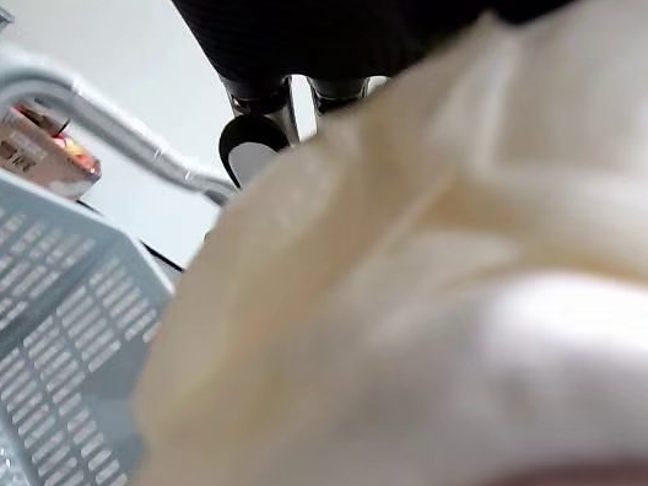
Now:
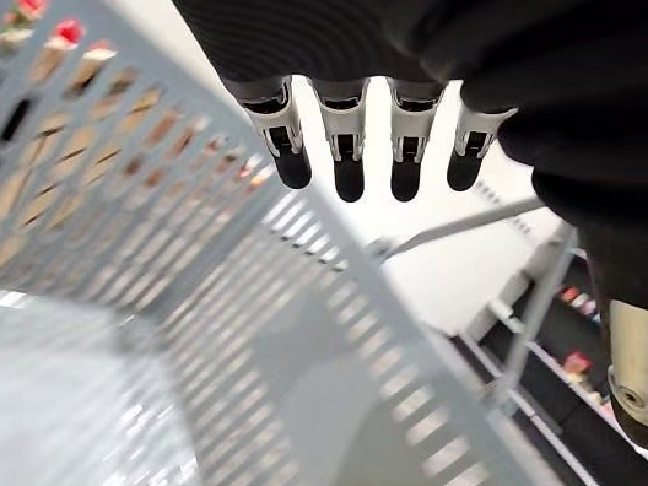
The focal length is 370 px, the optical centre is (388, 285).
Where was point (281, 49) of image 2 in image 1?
on the gripper
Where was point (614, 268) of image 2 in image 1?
moved
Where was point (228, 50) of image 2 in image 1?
on the gripper
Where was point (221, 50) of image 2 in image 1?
on the gripper
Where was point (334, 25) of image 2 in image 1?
on the gripper
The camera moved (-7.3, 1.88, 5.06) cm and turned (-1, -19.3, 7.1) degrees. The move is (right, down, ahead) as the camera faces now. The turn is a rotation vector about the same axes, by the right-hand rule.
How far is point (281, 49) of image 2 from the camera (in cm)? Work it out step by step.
Same point in image 1: it moves with the camera, so can't triangulate
Depth by eye ≈ 7.3 cm
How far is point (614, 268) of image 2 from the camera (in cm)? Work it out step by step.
Same point in image 1: it moved, so can't triangulate
Depth by eye ≈ 9.6 cm
